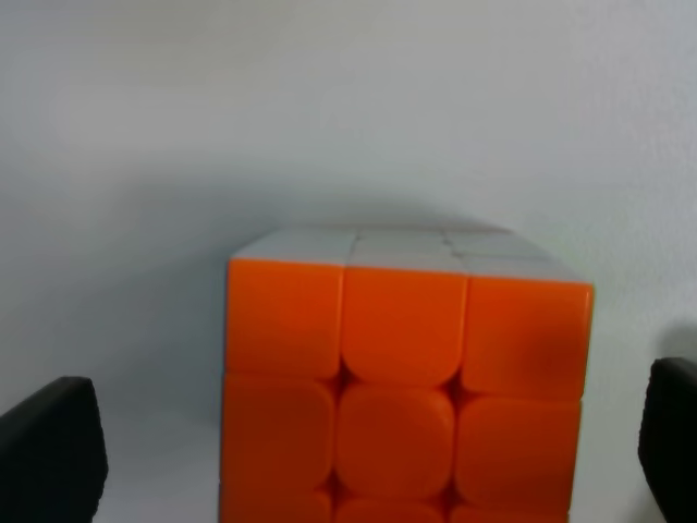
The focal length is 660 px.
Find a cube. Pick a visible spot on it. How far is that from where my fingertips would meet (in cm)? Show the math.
Where the fingertips would meet: pixel (371, 417), depth ≈ 12.0 cm
Cube: pixel (405, 364), depth ≈ 9.4 cm
Forward = object depth - fingertip depth = 9.4 - 12.0 = -2.6 cm
Right of the fingertips ≈ 0.4 cm
Down from the fingertips ≈ -1.3 cm
Total distance = √(forward² + right² + down²) = √((-2.6)² + 0.4² + (-1.3)²) = 2.9 cm
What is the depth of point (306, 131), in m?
0.14
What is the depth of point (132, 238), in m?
0.15
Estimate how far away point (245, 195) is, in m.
0.15
